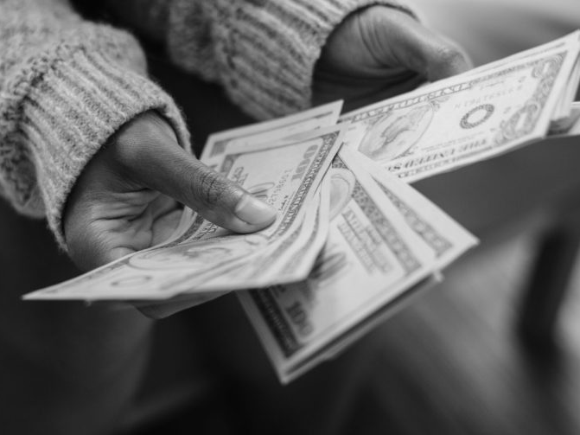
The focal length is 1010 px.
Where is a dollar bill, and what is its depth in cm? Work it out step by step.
Position in the image: (211, 240)
Opposite edges: (24, 297), (340, 144)
Apparent size = √((340 - 24)² + (297 - 144)²) = 351 px
Real size ≈ 14.3 cm
Distance = focal length × real size / apparent size = 1010 × 14.3 / 351 = 41.1 cm
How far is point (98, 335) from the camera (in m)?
0.513
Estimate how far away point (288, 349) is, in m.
0.385
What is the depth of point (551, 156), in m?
0.605
